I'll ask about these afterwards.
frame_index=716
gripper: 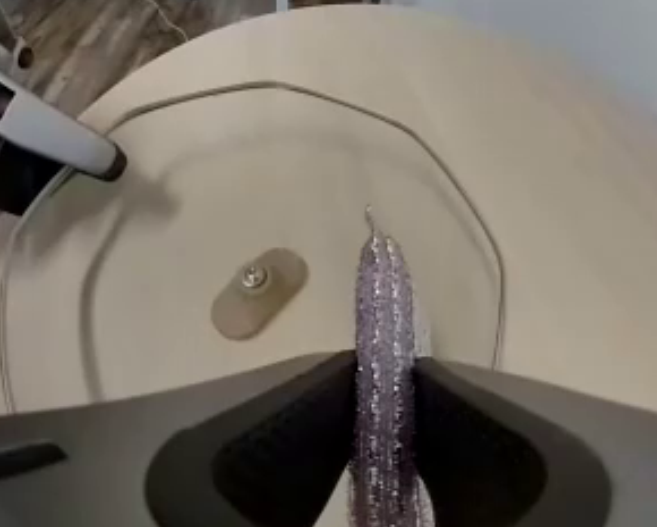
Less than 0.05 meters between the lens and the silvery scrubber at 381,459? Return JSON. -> {"value": false}
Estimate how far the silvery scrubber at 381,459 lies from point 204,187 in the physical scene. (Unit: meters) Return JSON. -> {"value_m": 0.251}
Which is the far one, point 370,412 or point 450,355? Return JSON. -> {"value": "point 450,355"}
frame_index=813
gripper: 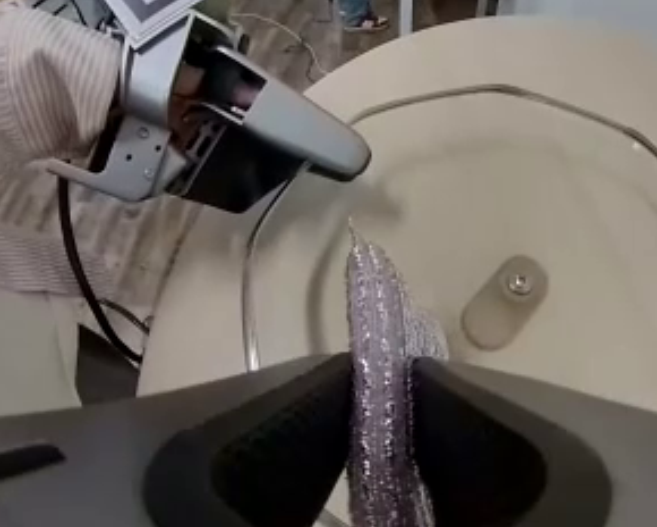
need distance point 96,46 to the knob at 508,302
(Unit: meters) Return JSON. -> {"value_m": 0.287}
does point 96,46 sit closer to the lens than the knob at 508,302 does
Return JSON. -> {"value": true}
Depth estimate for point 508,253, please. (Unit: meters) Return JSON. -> {"value_m": 0.234}
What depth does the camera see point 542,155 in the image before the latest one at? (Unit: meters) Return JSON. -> {"value_m": 0.331}
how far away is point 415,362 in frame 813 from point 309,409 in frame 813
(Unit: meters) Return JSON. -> {"value_m": 0.038}
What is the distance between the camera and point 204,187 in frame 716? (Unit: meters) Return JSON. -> {"value_m": 0.286}
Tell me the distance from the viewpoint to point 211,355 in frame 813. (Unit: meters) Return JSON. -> {"value_m": 0.240}
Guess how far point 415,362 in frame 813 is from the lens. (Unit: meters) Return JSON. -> {"value_m": 0.108}
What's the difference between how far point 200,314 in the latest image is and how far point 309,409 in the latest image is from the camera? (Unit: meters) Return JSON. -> {"value_m": 0.166}
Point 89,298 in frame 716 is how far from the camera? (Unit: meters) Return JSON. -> {"value_m": 0.243}
